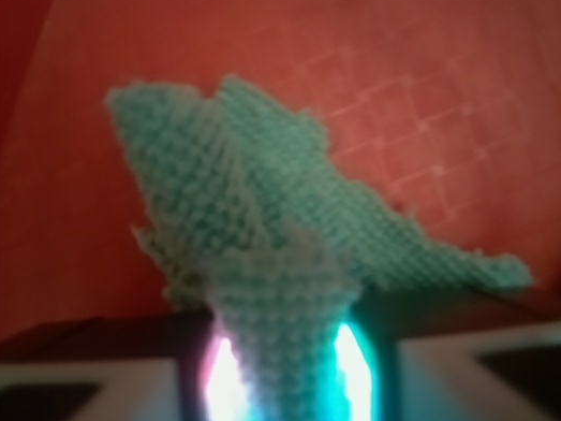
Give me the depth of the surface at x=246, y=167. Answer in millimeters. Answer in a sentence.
The depth of the surface at x=246, y=167 is 60 millimeters.
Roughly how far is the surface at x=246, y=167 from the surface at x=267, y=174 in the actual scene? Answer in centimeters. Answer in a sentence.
Measured point to point, the surface at x=246, y=167 and the surface at x=267, y=174 are 0.4 centimeters apart.
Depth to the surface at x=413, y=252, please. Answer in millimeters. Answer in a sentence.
The surface at x=413, y=252 lies at roughly 63 millimeters from the camera.
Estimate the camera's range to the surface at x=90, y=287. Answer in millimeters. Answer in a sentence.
The distance between the lens and the surface at x=90, y=287 is 61 millimeters.
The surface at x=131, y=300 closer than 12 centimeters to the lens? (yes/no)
Yes
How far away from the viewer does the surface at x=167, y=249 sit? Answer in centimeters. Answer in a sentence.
In camera coordinates, the surface at x=167, y=249 has a depth of 6.2 centimeters.
